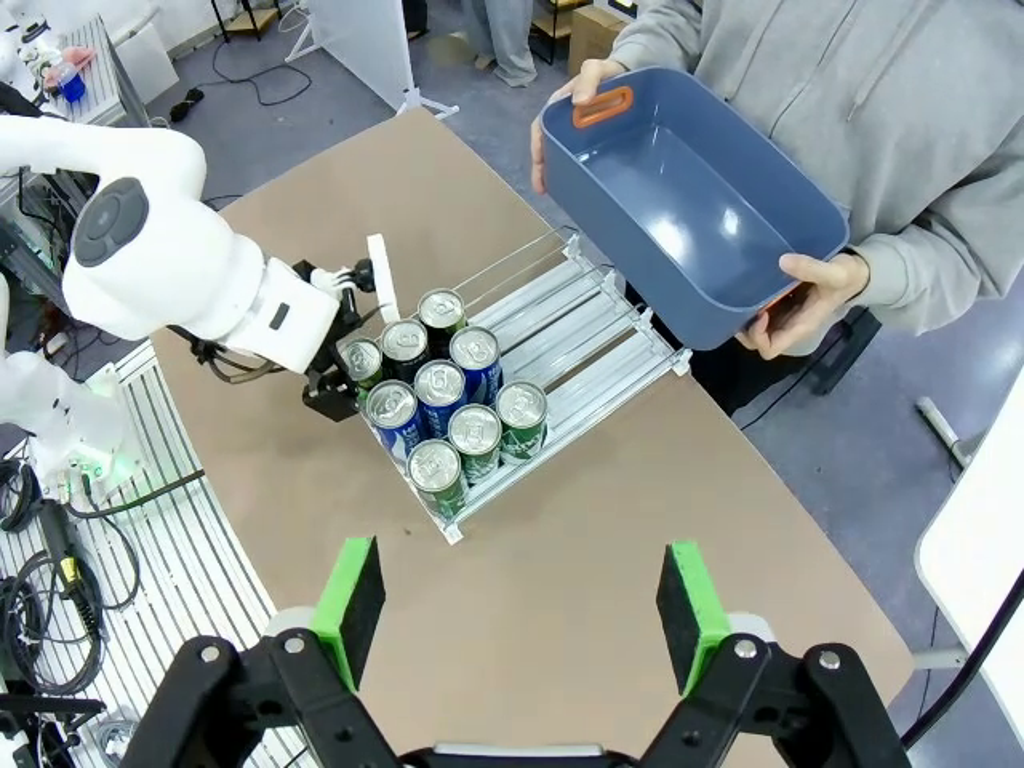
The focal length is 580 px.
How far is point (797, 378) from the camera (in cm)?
173.2
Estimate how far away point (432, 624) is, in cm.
61.3
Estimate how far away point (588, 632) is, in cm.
61.0
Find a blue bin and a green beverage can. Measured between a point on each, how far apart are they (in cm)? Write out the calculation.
Blue bin: pixel (688, 199), depth ≈ 58.3 cm
Green beverage can: pixel (436, 468), depth ≈ 54.0 cm
Difference across the image ≈ 38.8 cm
Depth difference = 58.3 - 54.0 = 4.3 cm
Total distance = √(difference across the image² + depth difference²) = √(38.8² + 4.3²) = 39.0 cm
